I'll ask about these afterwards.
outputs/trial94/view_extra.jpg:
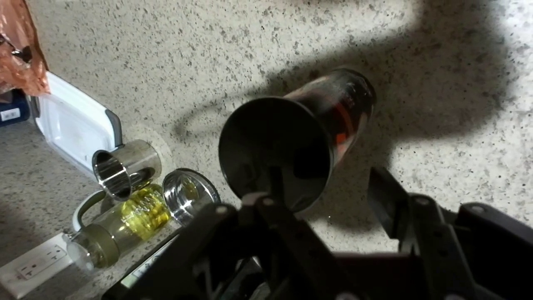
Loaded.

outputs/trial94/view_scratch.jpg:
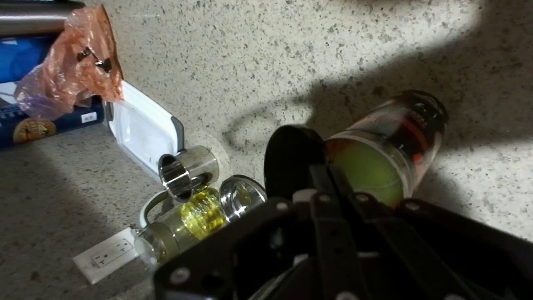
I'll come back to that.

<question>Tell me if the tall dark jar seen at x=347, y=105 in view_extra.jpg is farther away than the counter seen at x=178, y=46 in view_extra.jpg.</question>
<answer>no</answer>
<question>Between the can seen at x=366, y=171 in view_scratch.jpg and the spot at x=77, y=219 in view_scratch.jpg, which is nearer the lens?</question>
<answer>The can seen at x=366, y=171 in view_scratch.jpg, I think.</answer>
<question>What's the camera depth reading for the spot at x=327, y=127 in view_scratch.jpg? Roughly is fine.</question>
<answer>Its depth is about 18 inches.</answer>
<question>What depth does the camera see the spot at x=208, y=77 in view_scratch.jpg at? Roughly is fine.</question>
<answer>It's about 22 inches away.</answer>
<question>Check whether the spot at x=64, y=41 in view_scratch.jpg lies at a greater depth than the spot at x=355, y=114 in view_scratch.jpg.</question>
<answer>yes</answer>
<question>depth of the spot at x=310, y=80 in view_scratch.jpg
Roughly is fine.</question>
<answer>18 inches or so.</answer>
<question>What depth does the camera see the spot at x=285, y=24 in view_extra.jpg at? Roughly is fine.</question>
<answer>Somewhere near 15 inches.</answer>
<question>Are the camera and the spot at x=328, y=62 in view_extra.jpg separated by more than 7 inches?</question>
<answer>yes</answer>
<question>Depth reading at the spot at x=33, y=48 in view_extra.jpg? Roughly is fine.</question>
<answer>I'd estimate 25 inches.</answer>
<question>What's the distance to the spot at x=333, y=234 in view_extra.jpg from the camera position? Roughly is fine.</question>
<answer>The camera is 19 inches from the spot at x=333, y=234 in view_extra.jpg.</answer>
